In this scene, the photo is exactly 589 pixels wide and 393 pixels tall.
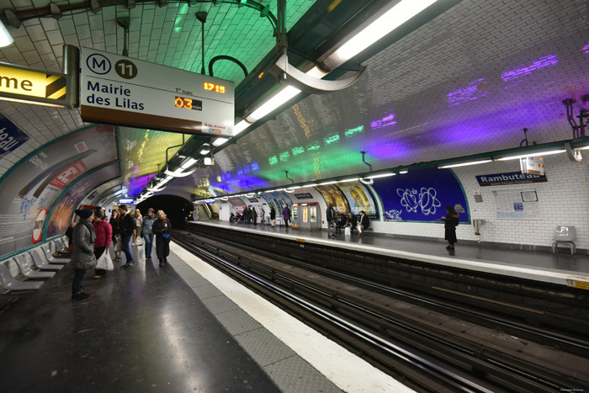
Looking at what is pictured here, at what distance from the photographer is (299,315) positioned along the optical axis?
5797 mm

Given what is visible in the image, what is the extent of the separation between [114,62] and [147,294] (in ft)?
13.1

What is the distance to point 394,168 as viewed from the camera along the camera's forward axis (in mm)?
9344

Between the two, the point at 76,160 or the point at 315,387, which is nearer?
the point at 315,387

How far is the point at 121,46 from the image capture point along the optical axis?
3641mm

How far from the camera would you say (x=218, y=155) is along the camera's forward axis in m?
12.3

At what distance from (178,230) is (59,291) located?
33.0m

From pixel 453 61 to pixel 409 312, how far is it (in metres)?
5.28

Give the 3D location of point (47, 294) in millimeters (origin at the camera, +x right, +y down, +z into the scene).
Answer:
(-4678, 1865, 5105)

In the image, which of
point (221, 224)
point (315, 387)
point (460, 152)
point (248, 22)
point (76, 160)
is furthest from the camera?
point (221, 224)

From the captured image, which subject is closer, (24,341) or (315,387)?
(315,387)

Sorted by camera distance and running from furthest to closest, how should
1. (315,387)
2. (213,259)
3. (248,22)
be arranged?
(213,259) → (248,22) → (315,387)

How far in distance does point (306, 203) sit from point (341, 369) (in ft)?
51.8

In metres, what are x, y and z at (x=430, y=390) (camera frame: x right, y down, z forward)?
(1.72, 2.46, 3.41)

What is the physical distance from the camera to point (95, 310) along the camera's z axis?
13.9 feet

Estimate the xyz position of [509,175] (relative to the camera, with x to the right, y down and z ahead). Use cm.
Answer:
(690, -67, 865)

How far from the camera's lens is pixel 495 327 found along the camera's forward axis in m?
5.45

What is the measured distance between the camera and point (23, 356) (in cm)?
290

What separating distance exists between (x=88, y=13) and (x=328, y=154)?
8499mm

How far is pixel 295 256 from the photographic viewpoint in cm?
1357

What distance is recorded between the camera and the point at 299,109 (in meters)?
7.29

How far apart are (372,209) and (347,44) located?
12.6 meters

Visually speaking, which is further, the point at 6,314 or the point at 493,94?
the point at 493,94
